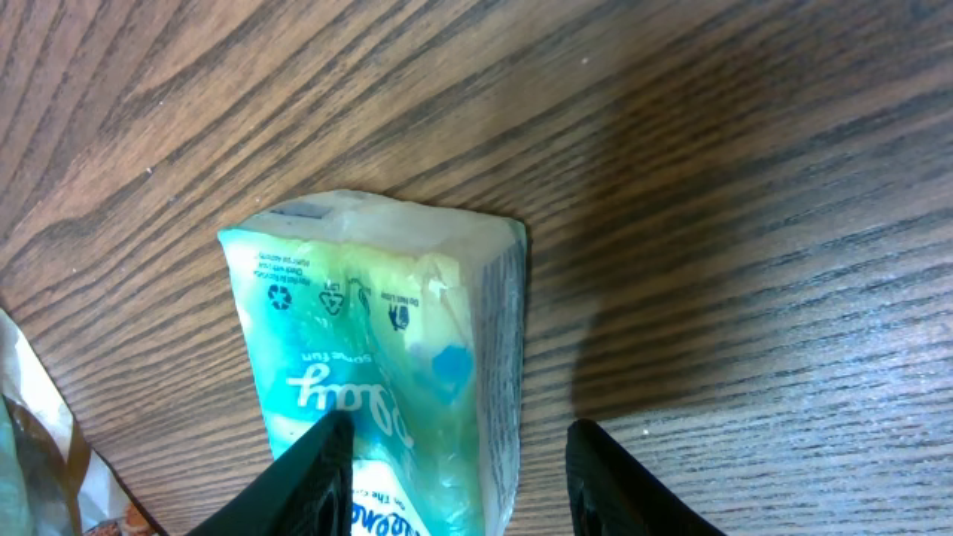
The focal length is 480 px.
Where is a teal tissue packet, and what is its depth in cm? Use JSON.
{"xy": [378, 358], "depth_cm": 8.4}
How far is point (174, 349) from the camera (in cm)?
14.7
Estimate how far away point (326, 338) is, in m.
0.089
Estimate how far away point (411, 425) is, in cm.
8.3
